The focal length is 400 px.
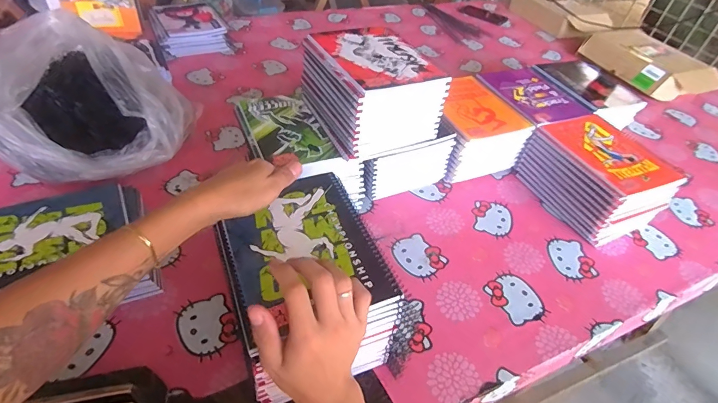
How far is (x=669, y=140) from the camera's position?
98.0 cm

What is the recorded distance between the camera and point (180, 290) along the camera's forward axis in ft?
1.834

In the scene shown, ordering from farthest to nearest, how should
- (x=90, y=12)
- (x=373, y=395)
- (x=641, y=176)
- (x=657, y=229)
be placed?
1. (x=90, y=12)
2. (x=657, y=229)
3. (x=641, y=176)
4. (x=373, y=395)

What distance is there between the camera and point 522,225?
0.712 m

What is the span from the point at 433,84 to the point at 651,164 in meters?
0.421

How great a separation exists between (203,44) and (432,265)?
84.1 cm

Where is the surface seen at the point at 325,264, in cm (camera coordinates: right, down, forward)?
(-3.1, 5.8, 37.3)

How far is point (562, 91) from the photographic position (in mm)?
846

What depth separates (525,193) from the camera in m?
0.781

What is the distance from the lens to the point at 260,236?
0.440 m

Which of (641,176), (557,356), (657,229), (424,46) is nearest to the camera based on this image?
(557,356)

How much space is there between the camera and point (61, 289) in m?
0.309

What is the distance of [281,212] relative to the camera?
18.40 inches

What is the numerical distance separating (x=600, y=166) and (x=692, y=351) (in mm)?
1254

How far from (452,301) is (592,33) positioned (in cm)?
115.9

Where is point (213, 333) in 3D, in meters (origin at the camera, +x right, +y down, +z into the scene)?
(-0.186, 0.169, 0.521)

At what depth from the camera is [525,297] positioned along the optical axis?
0.604 m

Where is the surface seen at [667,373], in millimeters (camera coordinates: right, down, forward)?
(1134, 631, 1478)

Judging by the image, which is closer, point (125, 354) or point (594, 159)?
point (125, 354)

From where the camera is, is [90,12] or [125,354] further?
[90,12]

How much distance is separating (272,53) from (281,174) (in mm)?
758

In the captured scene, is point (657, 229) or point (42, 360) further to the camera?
point (657, 229)

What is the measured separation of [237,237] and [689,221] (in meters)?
0.836
